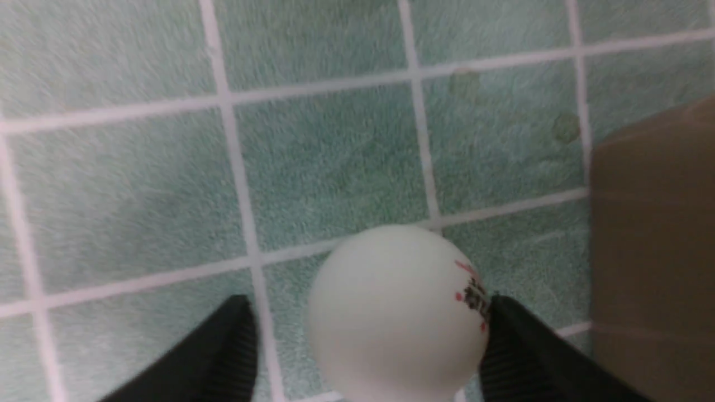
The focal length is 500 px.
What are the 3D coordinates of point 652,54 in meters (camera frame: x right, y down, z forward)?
(0.084, -0.044, 0.145)

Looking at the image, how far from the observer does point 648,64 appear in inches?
5.71

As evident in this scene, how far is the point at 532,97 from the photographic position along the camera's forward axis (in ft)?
0.451

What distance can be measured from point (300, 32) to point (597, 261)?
102 mm

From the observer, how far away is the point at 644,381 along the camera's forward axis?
129 millimetres

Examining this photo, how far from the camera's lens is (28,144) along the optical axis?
11.1 cm

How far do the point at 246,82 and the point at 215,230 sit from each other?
0.036 meters

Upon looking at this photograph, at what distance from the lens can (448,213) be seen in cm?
13.4

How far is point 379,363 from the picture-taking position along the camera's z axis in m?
0.107

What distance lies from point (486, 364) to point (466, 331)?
0.011m

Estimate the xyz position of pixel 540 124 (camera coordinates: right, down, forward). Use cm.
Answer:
(4.9, -2.3, 13.9)

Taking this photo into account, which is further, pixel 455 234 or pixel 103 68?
pixel 455 234

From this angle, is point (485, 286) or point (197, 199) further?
point (485, 286)

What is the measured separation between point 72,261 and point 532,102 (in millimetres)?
121

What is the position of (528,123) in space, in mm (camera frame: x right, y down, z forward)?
(46, -23, 138)

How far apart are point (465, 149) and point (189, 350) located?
8.4 centimetres

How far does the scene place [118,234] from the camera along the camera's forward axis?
0.381 feet

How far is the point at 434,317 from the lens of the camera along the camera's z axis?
109 mm

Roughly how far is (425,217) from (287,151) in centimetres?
4.0

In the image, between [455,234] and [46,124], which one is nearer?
[46,124]

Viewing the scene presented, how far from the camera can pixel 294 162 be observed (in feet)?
0.406
